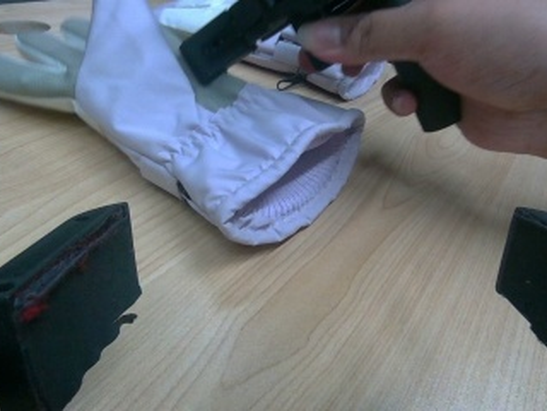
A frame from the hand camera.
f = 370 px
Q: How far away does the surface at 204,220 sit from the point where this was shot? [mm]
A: 185
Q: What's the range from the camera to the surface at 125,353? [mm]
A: 128
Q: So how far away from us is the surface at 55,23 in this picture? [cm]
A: 38.9
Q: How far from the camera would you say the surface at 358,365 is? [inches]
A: 5.2
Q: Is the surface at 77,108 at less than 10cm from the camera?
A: No
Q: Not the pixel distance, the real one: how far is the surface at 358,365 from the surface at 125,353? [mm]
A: 82
